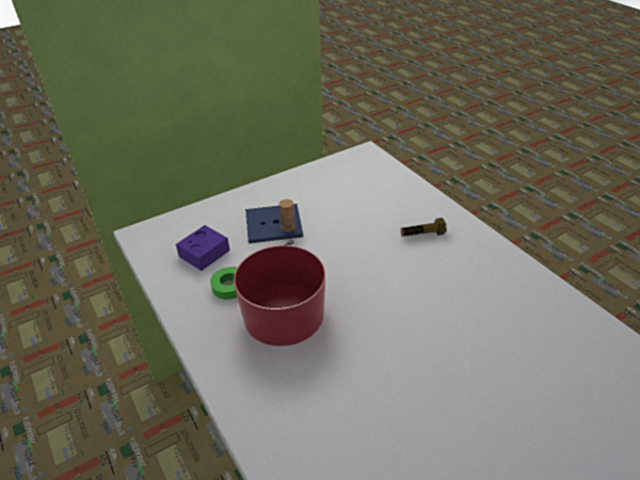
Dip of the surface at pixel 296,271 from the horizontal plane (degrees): 87°
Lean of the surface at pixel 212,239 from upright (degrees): 90°
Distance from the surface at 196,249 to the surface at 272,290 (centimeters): 17.6 cm
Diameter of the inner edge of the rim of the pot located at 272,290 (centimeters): 14.5 cm
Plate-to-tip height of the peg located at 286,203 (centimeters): 6.1 cm
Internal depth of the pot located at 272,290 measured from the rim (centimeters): 8.8 cm
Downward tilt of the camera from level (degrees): 41°
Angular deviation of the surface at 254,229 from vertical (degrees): 90°
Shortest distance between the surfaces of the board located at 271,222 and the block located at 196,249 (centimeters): 3.9 cm
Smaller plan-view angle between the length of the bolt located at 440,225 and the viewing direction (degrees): 80°
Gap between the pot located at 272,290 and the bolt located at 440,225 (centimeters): 22.6 cm
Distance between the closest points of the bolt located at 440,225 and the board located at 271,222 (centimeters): 19.6 cm
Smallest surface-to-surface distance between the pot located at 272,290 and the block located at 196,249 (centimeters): 12.5 cm
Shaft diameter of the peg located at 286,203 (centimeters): 2.9 cm
